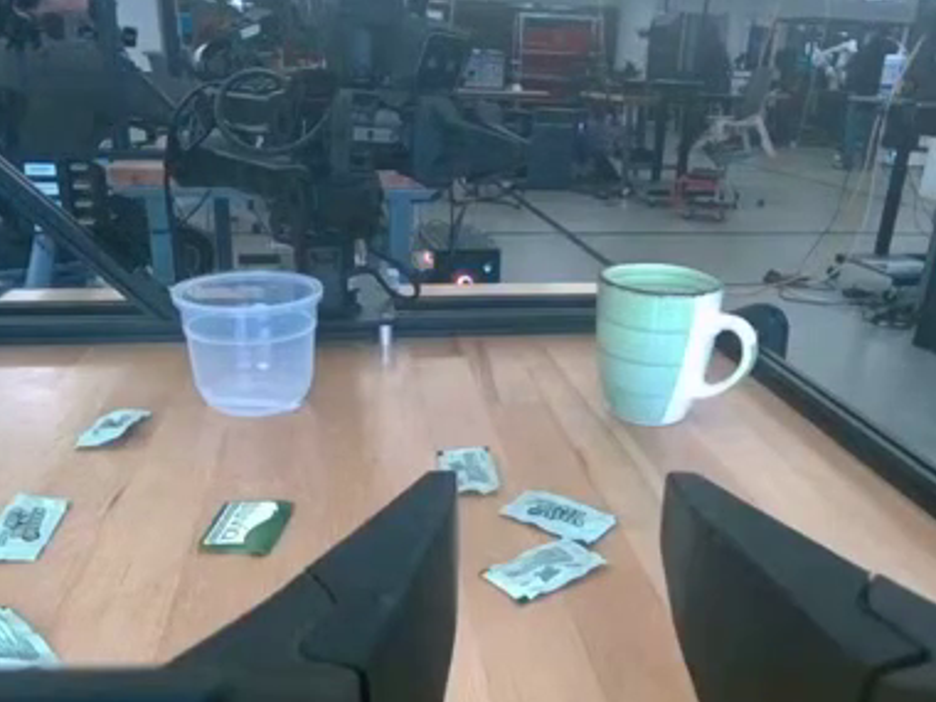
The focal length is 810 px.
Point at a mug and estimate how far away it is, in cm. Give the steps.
Location: (658, 343)
Edges: (597, 344), (759, 344)
Apparent span = 759 − 597 = 162 px
Real span ≈ 11.3 cm
Distance from the camera = focal length × real span ÷ apparent span = 810 × 11.3 ÷ 162 = 56.5 cm
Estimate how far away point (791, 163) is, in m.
4.653
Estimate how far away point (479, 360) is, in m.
0.715
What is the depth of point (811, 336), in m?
3.783
